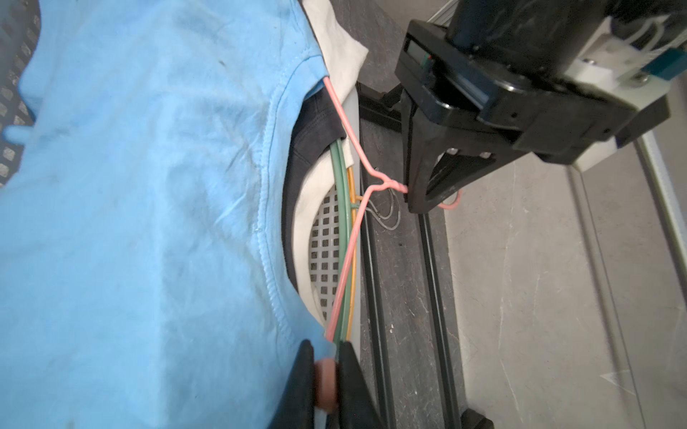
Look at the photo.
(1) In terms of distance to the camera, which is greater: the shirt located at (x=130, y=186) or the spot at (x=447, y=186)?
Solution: the spot at (x=447, y=186)
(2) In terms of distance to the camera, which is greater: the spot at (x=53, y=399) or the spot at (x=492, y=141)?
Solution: the spot at (x=492, y=141)
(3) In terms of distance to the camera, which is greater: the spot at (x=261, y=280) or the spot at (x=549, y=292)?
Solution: the spot at (x=549, y=292)
